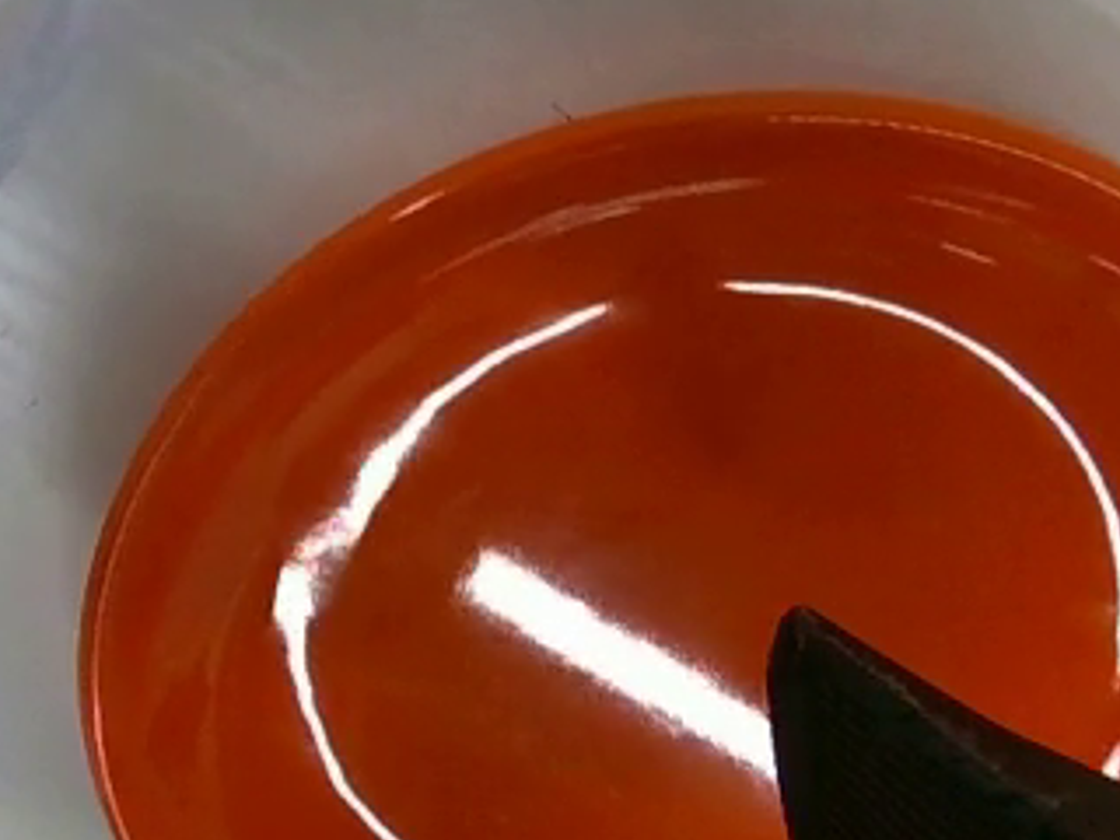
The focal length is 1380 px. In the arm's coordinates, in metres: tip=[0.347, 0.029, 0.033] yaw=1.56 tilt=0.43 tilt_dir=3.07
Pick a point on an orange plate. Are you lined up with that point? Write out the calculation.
Orange plate: pixel (733, 656)
Where the gripper would land: (363, 535)
Gap right in the picture ≈ 0.047 m
Gap up in the picture ≈ -0.017 m
Picture right, in the arm's axes = (cos(yaw), sin(yaw)) = (cos(1.56), sin(1.56)) = (0.011, 1.000)
Picture up, in the arm's axes = (-sin(yaw), cos(yaw)) = (-1.000, 0.011)
Move = gap right × picture right + gap up × picture up = 0.047 × (0.011, 1.000) + (-0.017) × (-1.000, 0.011) = (0.018, 0.047) m
Goal = tip + move = (0.347, 0.029) + (0.018, 0.047) = (0.365, 0.076) m
Distance to move = √(0.018² + 0.047²) = 0.050 m
Lined up (within 0.02 m)? 0.050 ≥ 0.02, so no
